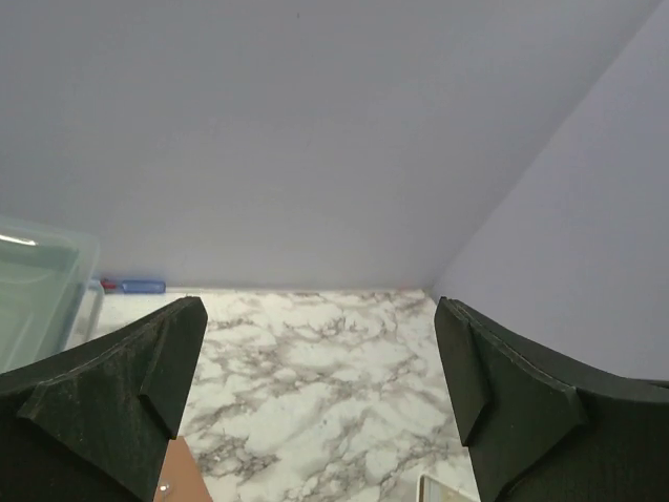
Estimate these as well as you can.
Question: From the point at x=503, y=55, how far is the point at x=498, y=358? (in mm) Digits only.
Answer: 708

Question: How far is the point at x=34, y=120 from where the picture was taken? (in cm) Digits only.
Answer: 47.1

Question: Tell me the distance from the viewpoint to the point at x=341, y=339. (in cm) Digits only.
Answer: 82.9

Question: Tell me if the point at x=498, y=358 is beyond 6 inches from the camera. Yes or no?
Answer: No

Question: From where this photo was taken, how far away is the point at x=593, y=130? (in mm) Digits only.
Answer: 813

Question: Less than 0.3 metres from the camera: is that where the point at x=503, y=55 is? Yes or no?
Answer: No

